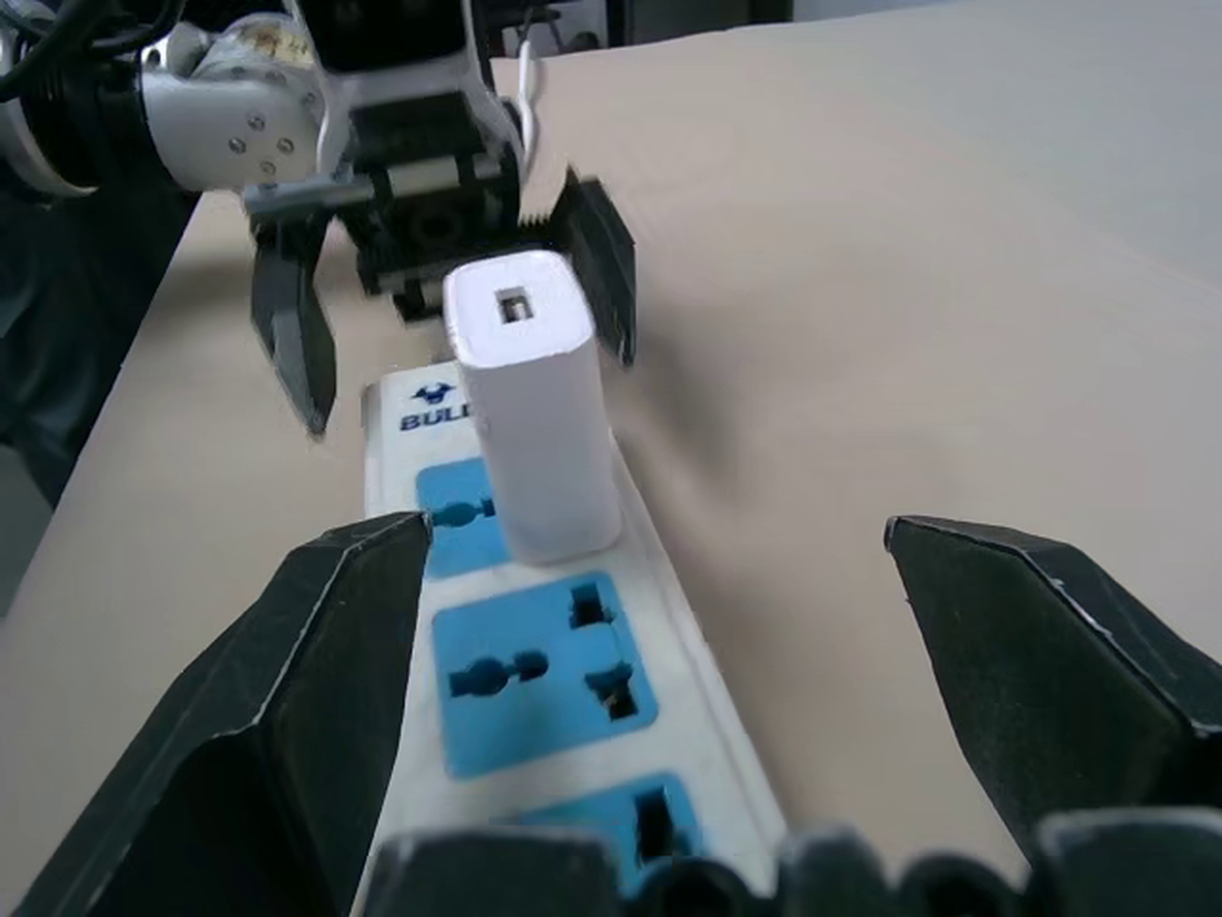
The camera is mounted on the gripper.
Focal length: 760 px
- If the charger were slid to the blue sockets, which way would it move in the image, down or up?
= down
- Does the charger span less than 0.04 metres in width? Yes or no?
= Yes.
